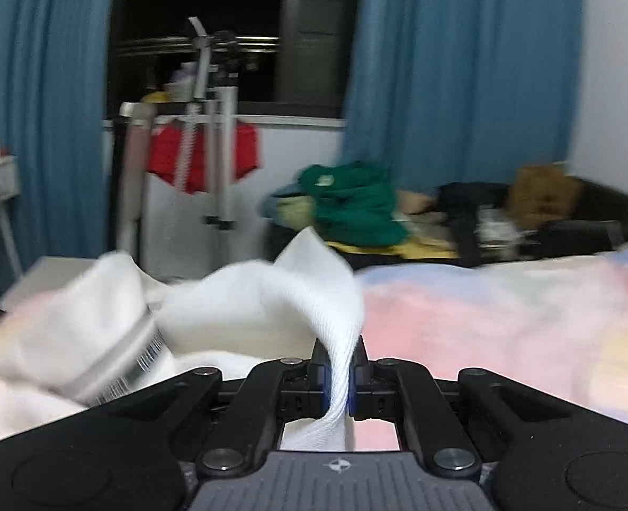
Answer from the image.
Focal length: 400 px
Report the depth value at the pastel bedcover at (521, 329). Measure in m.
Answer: Approximately 0.621 m
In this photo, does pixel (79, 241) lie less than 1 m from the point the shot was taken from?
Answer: No
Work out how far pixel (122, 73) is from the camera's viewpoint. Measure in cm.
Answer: Approximately 172.4 cm
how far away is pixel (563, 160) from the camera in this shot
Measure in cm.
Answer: Approximately 189.6 cm
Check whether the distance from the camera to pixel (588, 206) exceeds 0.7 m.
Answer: Yes
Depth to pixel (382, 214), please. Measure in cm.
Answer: Approximately 155.3 cm
